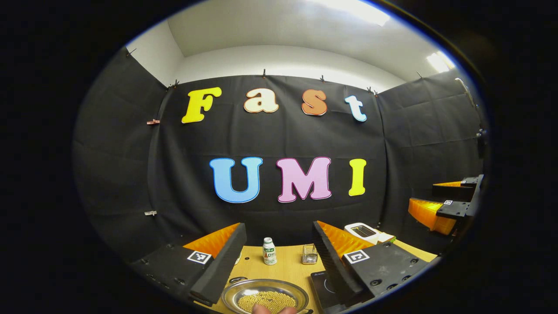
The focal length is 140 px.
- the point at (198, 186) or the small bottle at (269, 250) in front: The small bottle at (269, 250)
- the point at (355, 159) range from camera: 87.6cm
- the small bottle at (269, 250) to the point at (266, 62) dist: 149.7cm
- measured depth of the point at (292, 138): 86.7cm
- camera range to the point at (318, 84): 92.7cm
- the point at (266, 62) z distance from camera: 93.5cm
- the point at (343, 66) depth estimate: 96.8cm
